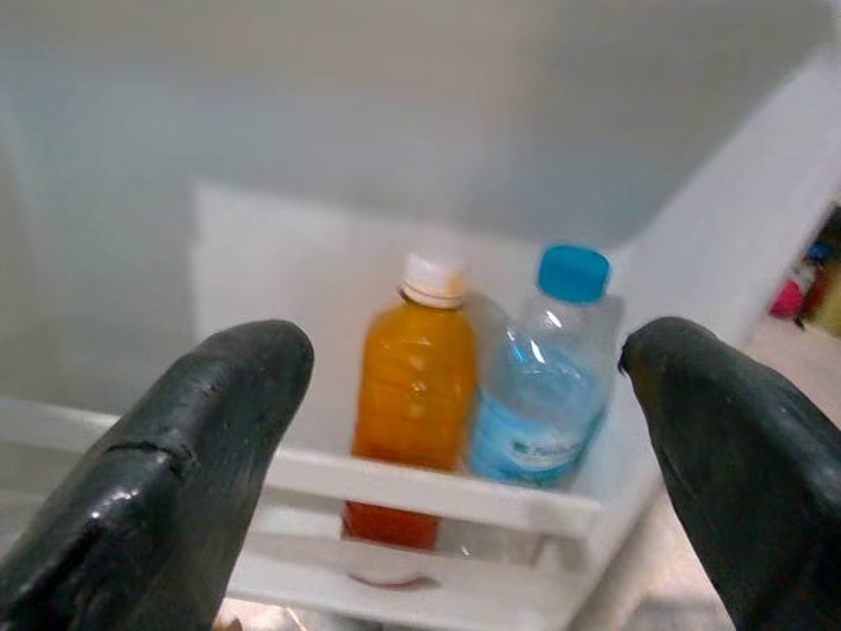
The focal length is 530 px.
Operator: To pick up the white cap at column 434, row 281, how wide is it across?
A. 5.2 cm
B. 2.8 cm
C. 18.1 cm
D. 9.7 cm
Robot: B. 2.8 cm
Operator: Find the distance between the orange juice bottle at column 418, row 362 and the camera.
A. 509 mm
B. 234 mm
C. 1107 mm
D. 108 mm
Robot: B. 234 mm
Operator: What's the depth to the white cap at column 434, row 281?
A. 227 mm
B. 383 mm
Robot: A. 227 mm
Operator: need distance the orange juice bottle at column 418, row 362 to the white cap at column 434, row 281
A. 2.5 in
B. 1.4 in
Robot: B. 1.4 in
